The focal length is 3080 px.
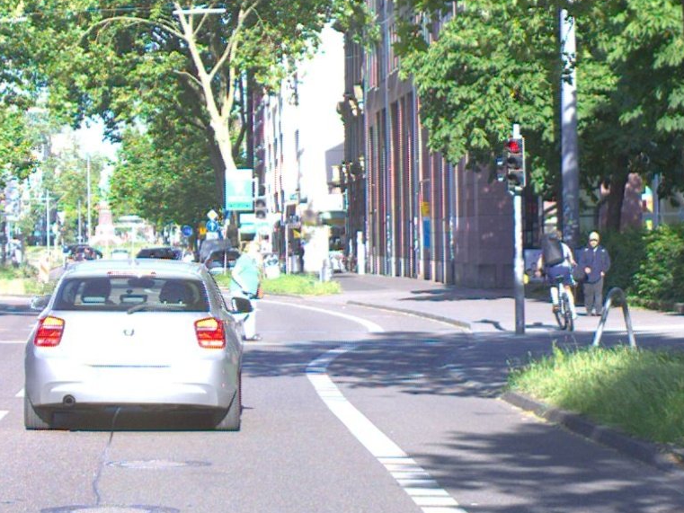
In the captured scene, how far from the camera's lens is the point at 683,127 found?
60.0 meters

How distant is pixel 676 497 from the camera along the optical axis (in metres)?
19.5

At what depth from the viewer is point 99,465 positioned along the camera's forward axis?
21704 mm

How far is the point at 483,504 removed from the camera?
18.9 m

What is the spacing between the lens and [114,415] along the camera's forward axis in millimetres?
24955

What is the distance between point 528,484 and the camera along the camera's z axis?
66.6 ft

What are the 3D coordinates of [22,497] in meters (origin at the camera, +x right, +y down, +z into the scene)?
(-1.98, 1.48, 18.98)

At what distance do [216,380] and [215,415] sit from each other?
60 cm

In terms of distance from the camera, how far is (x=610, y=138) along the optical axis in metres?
72.7

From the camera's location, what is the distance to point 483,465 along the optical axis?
872 inches

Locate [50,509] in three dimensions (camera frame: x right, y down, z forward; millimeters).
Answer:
(-1718, 1487, 18095)

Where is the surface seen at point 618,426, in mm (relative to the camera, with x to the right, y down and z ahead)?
(2239, 1367, 25074)

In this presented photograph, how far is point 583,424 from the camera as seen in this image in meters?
27.2

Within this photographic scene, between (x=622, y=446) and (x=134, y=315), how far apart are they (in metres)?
4.01
